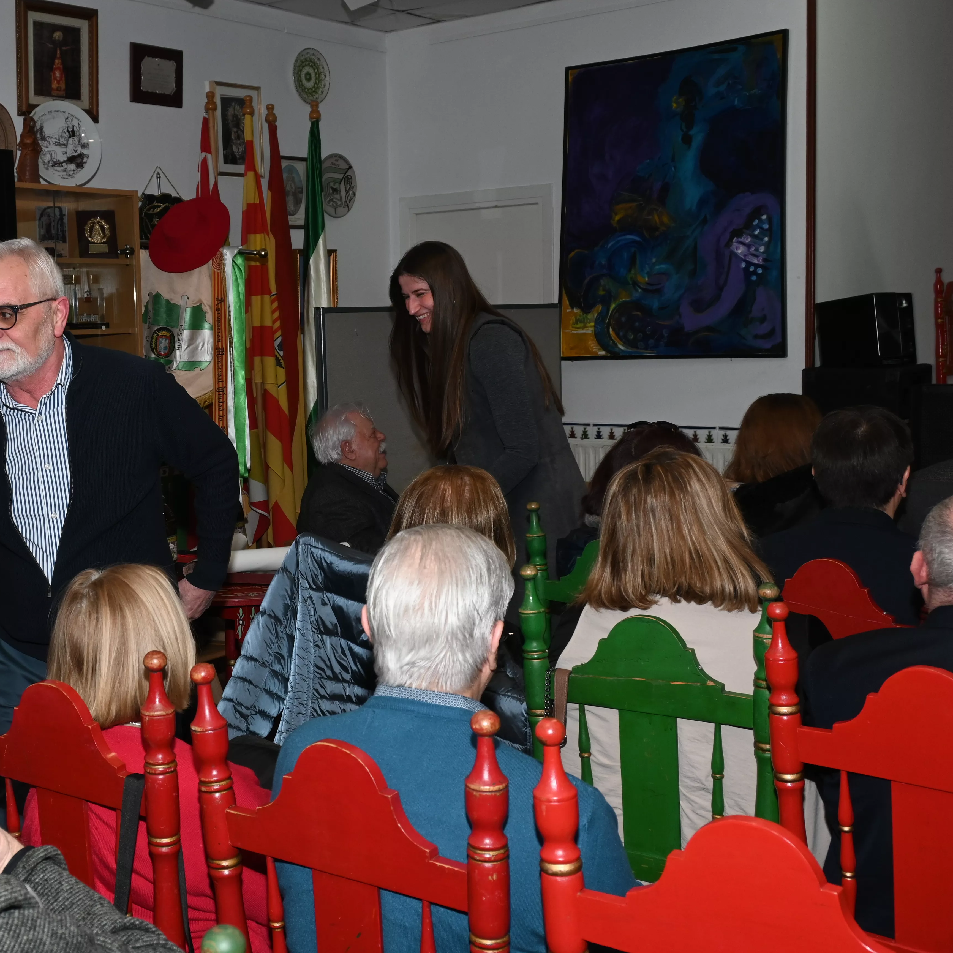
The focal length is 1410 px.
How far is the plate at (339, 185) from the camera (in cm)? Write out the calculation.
Edges: (338, 153), (338, 218)
Physical size ≈ 32.0 cm
Size in the image = 218 - 153 = 65 px
Depth = focal length · physical size / size in the image = 1410 · 32.0 / 65 = 694.2 cm
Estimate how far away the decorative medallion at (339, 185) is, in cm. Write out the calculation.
Edges: (338, 153), (338, 218)
Physical size ≈ 31.9 cm
Size in the image = 218 - 153 = 65 px
Depth = focal length · physical size / size in the image = 1410 · 31.9 / 65 = 692.0 cm
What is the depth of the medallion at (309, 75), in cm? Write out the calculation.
Edges: (310, 47), (310, 103)
Physical size ≈ 26.2 cm
Size in the image = 103 - 47 = 56 px
Depth = focal length · physical size / size in the image = 1410 · 26.2 / 56 = 659.7 cm
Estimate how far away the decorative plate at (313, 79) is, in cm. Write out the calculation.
Edges: (309, 47), (309, 104)
Physical size ≈ 26.4 cm
Size in the image = 104 - 47 = 57 px
Depth = focal length · physical size / size in the image = 1410 · 26.4 / 57 = 653.1 cm
